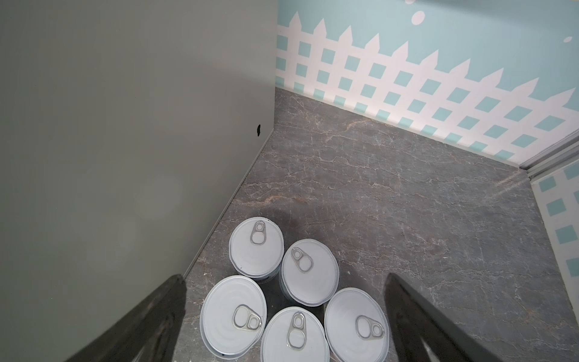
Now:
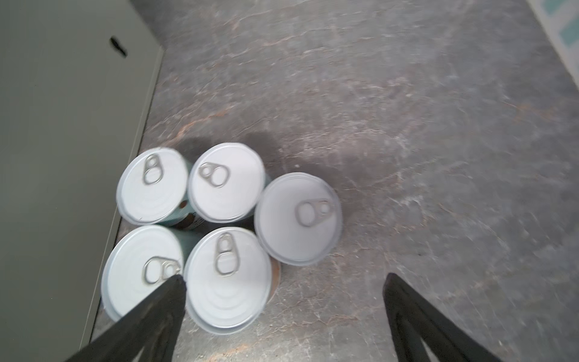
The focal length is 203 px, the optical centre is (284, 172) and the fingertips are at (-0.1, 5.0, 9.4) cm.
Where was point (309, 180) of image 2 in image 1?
[370, 301]
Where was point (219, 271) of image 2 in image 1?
[289, 342]
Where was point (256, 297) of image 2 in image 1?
out of view
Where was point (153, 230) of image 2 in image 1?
[248, 282]
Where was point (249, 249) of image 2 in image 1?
[315, 335]
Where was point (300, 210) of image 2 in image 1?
[359, 322]
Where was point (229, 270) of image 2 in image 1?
[297, 345]
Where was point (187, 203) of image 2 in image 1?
[273, 270]
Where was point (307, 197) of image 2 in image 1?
[366, 314]
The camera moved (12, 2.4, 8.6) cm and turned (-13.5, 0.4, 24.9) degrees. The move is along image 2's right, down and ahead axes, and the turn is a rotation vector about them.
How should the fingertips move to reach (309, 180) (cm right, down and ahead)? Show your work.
Match in image 1: (370, 301)
Lens distortion: small
Without the rotation = (370, 301) rotated by (13.5, -0.4, -24.9) degrees = (393, 201)
Disparity in x = 393 - 309 = 84 px
Pixels from centre = 393 - 284 = 109 px
Depth = (focal length * move right - pixels from centre * move ahead) / disparity = (203 * 12 - 109 * 8.6) / 84 = (2436 - 937.4) / 84 = 1498.6 / 84 = 17.8 cm
Right of the camera = (x - centre x) * depth / focal length = (309 - 284) * 17.8 / 203 = 2.2 cm
Down from the camera = (y - centre y) * depth / focal length = (180 - 172) * 17.8 / 203 = 0.7 cm
Offset = (right, down, depth) - fingertips = (2.2, 0.7, 17.8) - (-0.1, 5.0, 9.4) = (2.3, -4.3, 8.4) cm
If I closed now, would that point be between the fingertips? no
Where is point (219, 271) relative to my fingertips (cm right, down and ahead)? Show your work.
Match in image 1: (289, 342)
Lens distortion: small
Without the rotation = (289, 342) rotated by (13.5, -0.4, -24.9) degrees = (339, 260)
Disparity in x = 339 - 219 = 120 px
Pixels from centre = 339 - 284 = 55 px
Depth = (focal length * move right - pixels from centre * move ahead) / disparity = (203 * 12 - 55 * 8.6) / 120 = (2436 - 473) / 120 = 1963 / 120 = 16.4 cm
Right of the camera ~ -5.3 cm
Down from the camera ~ 7.5 cm
Offset = (right, down, depth) - fingertips = (-5.3, 7.5, 16.4) - (-0.1, 5.0, 9.4) = (-5.2, 2.5, 7.0) cm
If I closed now, would that point be between the fingertips? no
